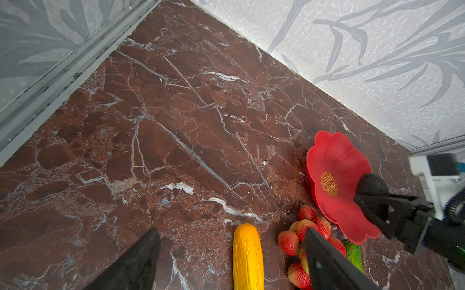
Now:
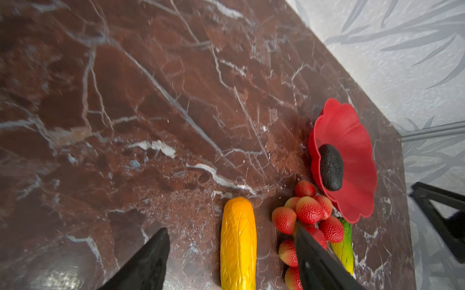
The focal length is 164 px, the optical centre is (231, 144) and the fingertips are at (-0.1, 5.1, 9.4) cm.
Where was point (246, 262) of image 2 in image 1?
[254, 279]
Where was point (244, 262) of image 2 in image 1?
[253, 279]
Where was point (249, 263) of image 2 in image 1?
[257, 280]
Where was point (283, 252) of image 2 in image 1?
[291, 274]
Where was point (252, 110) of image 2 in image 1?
[252, 149]
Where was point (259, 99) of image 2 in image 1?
[257, 139]
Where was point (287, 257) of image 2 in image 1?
[295, 278]
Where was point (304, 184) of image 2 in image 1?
[304, 208]
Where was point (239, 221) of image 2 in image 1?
[246, 243]
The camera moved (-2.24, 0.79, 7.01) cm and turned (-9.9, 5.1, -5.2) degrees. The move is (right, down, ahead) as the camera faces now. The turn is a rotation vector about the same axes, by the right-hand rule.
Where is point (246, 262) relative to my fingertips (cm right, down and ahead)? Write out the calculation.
In image 1: (254, 279)
Lens distortion: small
Corrected for the turn = (254, 279) rotated by (9.9, -5.1, 5.2) degrees = (228, 237)
Disparity in y = 237 - 262 = -25 px
Pixels from centre = 237 - 144 = 93 px
Depth = (focal length × move down - pixels from centre × move ahead) / disparity = (164 × 0.79 - 93 × 7.01) / (-25) = (129.56 - 651.93) / (-25) = -522.37 / (-25) = 20.9 cm
Right of the camera ≈ 1.9 cm
Down from the camera ≈ 14.1 cm
Offset = (right, down, depth) - fingertips = (1.9, 14.1, 20.9) - (-0.1, 5.1, 9.4) = (2.0, 9.0, 11.5) cm
Would closing now pinch that exact spot? no
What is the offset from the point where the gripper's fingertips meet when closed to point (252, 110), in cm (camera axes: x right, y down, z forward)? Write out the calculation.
In image 1: (252, 149)
Lens distortion: small
Corrected for the turn = (252, 149) rotated by (9.9, -5.1, 5.2) degrees = (238, 122)
Disparity in x = 238 - 252 = -14 px
Pixels from centre = 238 - 231 = 7 px
Depth = (focal length × move right - pixels from centre × move ahead) / disparity = (164 × (-2.24) - 7 × 7.01) / (-14) = (-367.36 - 49.07) / (-14) = -416.43 / (-14) = 29.7 cm
Right of the camera ≈ 3.8 cm
Down from the camera ≈ -5.7 cm
Offset = (right, down, depth) - fingertips = (3.8, -5.7, 29.7) - (-0.1, 5.1, 9.4) = (3.9, -10.8, 20.3) cm
Would closing now pinch that exact spot? no
